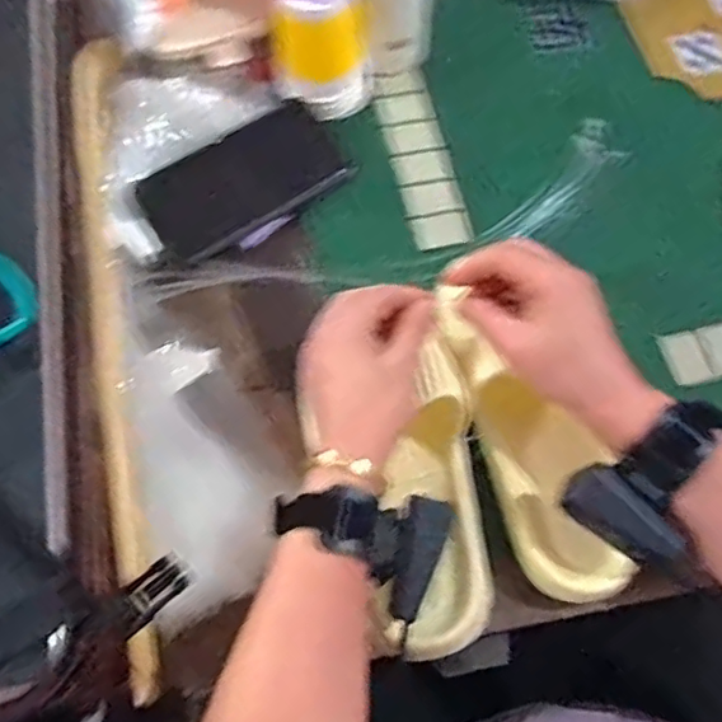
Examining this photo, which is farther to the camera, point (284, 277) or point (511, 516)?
point (284, 277)

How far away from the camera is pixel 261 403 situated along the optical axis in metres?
0.514

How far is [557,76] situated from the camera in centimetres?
66.7

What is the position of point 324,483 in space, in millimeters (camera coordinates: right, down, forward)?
(-19, 66, 400)

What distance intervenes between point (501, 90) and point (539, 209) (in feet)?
0.449

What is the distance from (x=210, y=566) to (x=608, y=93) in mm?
522

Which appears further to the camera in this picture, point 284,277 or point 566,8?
point 566,8

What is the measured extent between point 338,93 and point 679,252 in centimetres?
31.0

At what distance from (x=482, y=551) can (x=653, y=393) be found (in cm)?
14.2

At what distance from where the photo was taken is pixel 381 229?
0.582m

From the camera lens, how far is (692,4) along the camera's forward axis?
69.1 centimetres

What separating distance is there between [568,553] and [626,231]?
272 millimetres

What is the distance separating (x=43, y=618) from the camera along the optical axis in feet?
1.226

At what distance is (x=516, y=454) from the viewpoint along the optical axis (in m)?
0.474

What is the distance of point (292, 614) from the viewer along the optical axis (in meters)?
0.372

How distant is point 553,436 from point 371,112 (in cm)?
31.9

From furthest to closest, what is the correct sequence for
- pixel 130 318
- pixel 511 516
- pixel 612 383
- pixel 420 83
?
pixel 420 83 → pixel 130 318 → pixel 511 516 → pixel 612 383

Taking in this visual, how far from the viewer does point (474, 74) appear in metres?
0.684

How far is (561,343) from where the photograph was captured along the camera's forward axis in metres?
0.429

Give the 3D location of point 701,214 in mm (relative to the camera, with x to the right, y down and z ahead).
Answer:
(267, -115, 569)

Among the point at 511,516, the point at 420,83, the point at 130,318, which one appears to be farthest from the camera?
the point at 420,83

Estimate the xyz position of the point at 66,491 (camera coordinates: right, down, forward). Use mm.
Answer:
(-157, 70, 402)

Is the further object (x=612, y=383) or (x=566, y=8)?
(x=566, y=8)
